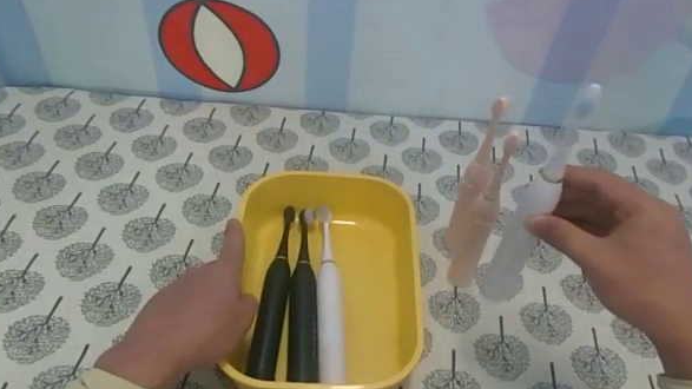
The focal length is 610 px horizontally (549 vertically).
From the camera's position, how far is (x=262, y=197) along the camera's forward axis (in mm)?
598

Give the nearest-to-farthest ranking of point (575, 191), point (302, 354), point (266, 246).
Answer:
point (575, 191) → point (302, 354) → point (266, 246)

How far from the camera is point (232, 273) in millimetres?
479

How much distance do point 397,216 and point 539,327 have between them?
0.182m

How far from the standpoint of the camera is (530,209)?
410mm

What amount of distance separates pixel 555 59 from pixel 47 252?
597 mm

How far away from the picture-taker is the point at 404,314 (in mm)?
554

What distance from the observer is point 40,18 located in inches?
28.06

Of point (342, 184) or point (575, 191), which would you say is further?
point (342, 184)

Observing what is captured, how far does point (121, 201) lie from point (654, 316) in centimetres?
50.7

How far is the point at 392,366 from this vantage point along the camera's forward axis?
1.690 feet

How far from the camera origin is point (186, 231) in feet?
2.038

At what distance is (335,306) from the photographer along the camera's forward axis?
0.547 metres

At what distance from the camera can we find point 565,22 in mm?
677

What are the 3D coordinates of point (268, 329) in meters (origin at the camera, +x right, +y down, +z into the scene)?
(-0.064, 0.127, 0.526)

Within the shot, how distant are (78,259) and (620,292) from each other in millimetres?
471

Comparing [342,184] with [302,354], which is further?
[342,184]

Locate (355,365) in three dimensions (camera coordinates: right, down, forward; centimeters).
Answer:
(0.9, 15.6, 51.1)

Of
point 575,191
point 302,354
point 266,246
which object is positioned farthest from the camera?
point 266,246

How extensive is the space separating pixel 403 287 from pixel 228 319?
187 mm

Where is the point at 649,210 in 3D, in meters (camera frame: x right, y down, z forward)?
(0.188, 0.011, 0.366)

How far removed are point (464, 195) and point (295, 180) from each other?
0.568ft

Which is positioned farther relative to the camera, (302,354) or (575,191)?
(302,354)
